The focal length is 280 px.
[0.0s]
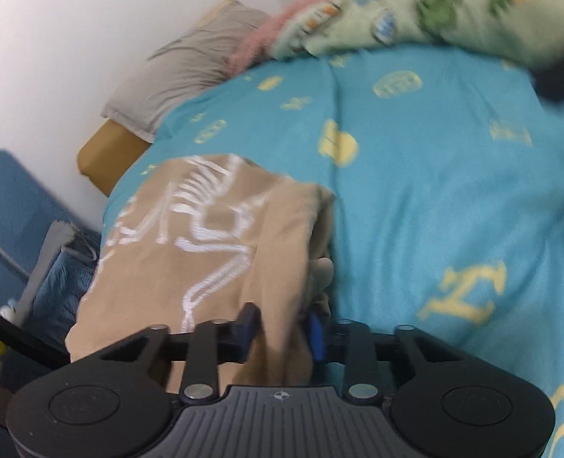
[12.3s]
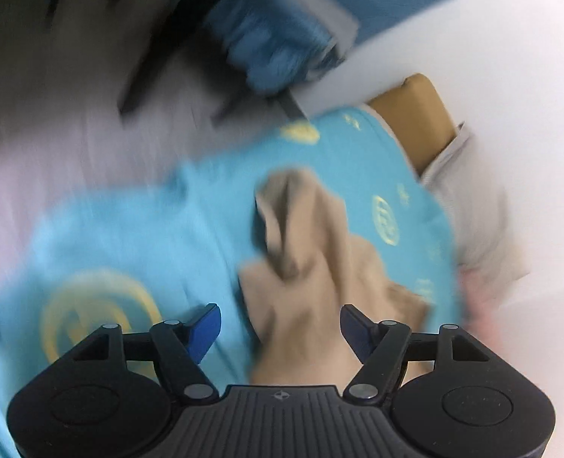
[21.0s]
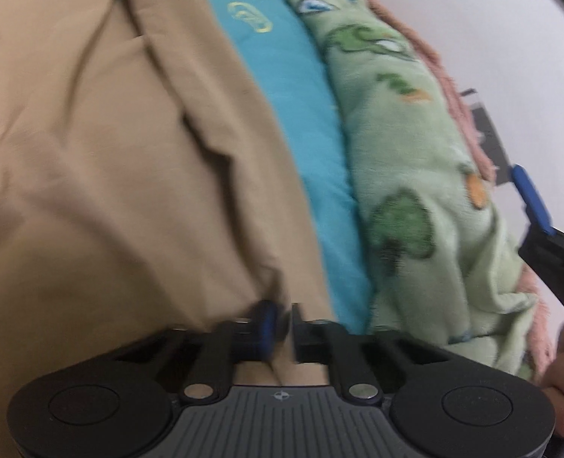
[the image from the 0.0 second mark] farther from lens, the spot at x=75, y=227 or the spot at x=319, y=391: The spot at x=75, y=227.
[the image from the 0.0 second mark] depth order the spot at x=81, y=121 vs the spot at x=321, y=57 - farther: The spot at x=81, y=121.
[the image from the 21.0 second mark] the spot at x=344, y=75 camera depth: 13.8 inches.
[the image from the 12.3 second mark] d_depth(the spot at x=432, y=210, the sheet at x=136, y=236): 19.4 inches.
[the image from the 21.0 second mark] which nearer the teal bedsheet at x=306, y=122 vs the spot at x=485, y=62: The teal bedsheet at x=306, y=122.
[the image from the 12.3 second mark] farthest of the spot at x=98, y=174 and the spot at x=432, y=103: The spot at x=432, y=103.
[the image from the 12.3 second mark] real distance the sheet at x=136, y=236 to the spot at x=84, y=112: 22.6 inches.
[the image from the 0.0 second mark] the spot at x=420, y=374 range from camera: 2.4 inches.
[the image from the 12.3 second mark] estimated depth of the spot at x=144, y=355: 3.4 inches.
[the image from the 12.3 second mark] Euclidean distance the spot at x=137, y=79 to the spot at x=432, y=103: 31.9 inches.
